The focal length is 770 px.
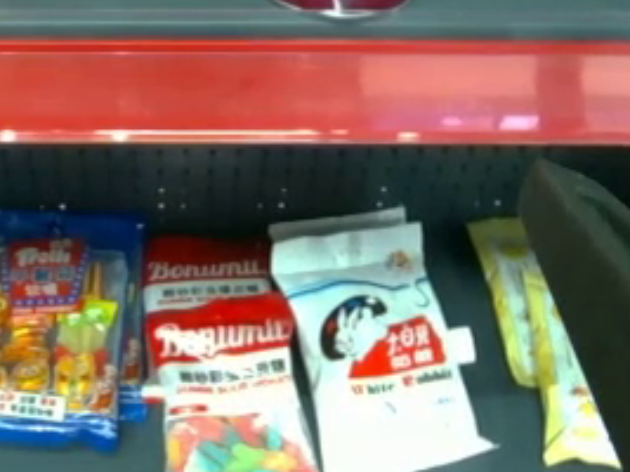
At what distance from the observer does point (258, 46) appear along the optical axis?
0.299 metres

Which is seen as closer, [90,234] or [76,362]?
[76,362]

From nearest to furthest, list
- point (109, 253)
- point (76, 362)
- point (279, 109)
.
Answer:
point (279, 109) < point (76, 362) < point (109, 253)

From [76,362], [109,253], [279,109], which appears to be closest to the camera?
[279,109]

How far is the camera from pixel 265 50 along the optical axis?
299 millimetres

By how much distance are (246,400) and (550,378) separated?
259mm

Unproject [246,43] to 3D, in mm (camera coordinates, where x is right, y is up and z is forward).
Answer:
(-27, 74, 298)

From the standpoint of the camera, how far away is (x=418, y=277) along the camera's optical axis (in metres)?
0.711

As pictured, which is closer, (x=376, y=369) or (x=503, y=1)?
(x=503, y=1)

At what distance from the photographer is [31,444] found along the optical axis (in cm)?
58.7

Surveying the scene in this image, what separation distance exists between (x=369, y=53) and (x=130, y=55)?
92 millimetres

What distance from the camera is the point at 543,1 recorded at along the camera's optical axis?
335 millimetres

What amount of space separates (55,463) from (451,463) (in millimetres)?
312

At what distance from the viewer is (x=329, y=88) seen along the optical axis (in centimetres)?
30.9

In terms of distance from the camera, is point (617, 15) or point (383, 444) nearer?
point (617, 15)

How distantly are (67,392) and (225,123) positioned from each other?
0.371 metres

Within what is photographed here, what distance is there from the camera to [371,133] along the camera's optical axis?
32.0 cm

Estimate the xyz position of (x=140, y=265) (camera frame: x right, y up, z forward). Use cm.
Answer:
(-16.4, -2.8, 71.3)

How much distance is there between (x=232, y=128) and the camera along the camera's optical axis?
308 millimetres

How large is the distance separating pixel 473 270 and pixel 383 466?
24.0cm

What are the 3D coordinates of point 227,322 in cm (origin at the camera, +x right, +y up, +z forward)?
(-7.5, -7.3, 65.6)

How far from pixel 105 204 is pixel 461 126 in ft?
1.599

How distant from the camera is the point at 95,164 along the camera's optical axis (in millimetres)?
709
